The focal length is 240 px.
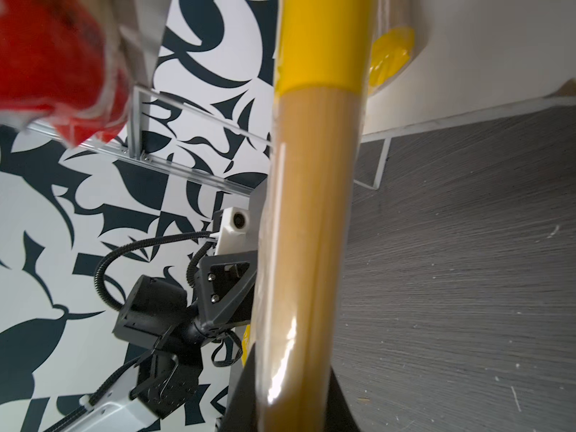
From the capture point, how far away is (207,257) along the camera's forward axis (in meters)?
0.249

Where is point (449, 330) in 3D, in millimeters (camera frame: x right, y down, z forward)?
(173, 115, 253)

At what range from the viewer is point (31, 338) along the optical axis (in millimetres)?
610

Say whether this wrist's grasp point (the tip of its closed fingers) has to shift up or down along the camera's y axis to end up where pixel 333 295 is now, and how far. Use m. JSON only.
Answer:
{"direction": "up", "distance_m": 0.034}

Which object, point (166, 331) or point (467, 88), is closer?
point (467, 88)

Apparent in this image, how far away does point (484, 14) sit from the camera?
0.429 ft

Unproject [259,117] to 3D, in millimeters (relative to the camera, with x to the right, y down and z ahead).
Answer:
(-75, -238, 634)

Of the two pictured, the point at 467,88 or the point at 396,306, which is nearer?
the point at 467,88

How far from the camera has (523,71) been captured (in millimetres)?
109

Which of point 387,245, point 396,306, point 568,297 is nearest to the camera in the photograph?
point 568,297

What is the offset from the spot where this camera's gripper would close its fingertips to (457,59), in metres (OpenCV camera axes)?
(0.097, -0.136, 0.045)

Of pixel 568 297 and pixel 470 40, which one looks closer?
pixel 470 40

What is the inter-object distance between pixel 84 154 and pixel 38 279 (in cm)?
35.1

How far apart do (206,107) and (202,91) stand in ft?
0.152

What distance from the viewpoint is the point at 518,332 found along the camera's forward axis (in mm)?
207

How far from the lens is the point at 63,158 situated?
0.730m

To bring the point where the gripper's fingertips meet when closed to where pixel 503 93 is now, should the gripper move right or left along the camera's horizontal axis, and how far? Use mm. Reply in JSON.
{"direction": "right", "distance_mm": 102}

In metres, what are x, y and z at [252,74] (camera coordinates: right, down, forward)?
(-0.076, -0.281, 0.521)

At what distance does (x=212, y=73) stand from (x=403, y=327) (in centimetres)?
56.5

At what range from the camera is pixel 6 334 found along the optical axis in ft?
1.936

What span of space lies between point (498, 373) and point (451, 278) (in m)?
0.085

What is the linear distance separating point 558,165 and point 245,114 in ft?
1.906

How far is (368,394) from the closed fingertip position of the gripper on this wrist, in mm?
305

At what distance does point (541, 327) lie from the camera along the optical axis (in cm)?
19.5

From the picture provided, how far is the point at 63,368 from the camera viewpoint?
625 mm

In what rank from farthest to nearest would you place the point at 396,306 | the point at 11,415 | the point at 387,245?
the point at 11,415 → the point at 387,245 → the point at 396,306

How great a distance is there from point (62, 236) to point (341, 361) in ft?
2.594
